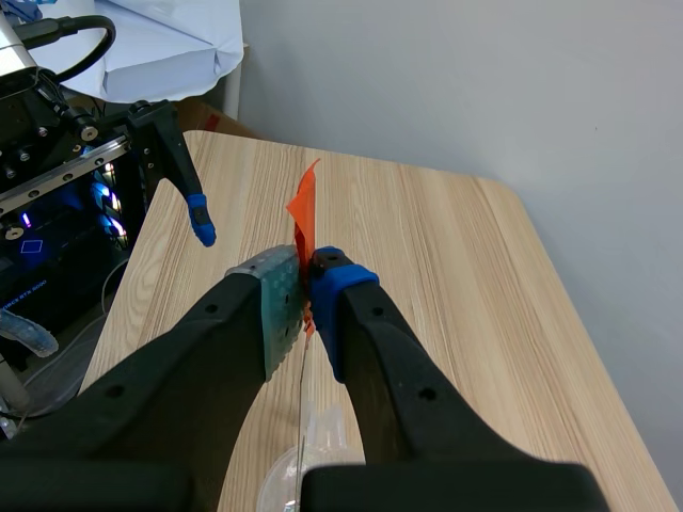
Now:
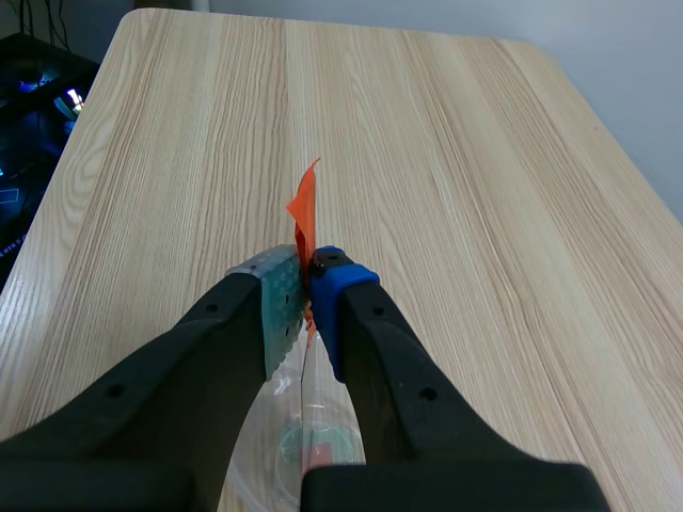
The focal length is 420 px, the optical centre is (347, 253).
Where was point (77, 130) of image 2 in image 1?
[139, 244]
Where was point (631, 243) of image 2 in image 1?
[560, 371]
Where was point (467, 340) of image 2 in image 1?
hidden
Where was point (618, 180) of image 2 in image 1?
[557, 315]
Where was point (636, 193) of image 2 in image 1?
[570, 327]
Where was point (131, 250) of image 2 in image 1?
hidden
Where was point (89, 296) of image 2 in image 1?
hidden
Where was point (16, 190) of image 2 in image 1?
[40, 242]
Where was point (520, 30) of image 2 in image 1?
[494, 170]
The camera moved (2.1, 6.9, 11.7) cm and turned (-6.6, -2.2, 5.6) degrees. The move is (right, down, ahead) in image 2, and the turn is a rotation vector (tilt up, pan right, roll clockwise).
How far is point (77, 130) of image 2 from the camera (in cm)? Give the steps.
Same point in image 1: (139, 244)
Lens distortion: small
With the camera's turn undone = (139, 244) rotated by (6.6, 2.2, -5.6) degrees = (155, 215)
Parallax in y = 215 - 130 = 85 px
Pixels from centre = 215 - 253 = -38 px
Depth = (focal length * move down - pixels from centre * move ahead) / parallax = (420 * 6.9 - (-38) * 11.7) / 85 = (2898 - (-444.6)) / 85 = 3342.6 / 85 = 39.3 cm
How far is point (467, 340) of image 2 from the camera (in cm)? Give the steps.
Same point in image 1: hidden, so can't triangulate
Depth: about 31.0 cm
